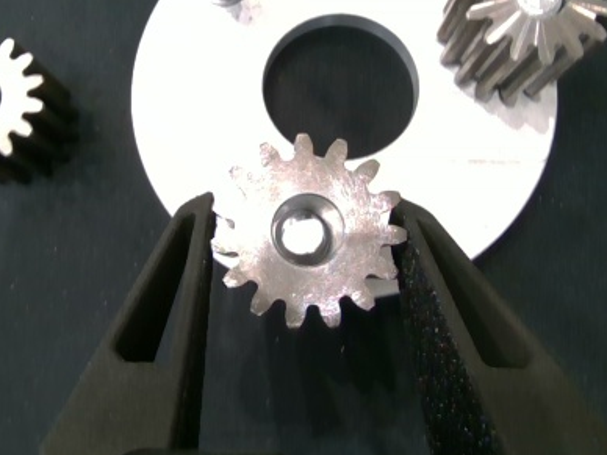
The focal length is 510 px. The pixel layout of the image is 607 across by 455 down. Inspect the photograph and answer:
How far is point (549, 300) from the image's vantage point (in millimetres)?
170

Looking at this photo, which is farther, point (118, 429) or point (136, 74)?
point (136, 74)

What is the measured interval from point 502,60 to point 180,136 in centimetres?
9.9

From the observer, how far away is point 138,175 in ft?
0.555

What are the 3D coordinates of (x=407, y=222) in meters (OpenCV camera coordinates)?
(0.022, -0.001, 0.113)

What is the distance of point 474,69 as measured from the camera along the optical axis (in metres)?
0.161

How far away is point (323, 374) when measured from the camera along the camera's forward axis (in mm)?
162

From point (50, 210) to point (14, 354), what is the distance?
0.049 m

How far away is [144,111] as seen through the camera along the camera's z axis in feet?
0.536

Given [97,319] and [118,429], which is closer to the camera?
[118,429]

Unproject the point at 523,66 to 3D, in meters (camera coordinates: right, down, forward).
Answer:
(0.063, -0.046, 0.151)

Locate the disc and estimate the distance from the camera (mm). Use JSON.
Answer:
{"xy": [182, 119], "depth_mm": 164}

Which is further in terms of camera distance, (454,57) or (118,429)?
(454,57)

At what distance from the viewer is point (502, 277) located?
170 mm

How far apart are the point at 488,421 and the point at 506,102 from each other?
0.122 m

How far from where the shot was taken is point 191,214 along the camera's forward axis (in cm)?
10.8

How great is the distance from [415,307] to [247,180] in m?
0.044

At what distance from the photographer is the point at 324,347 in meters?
0.163
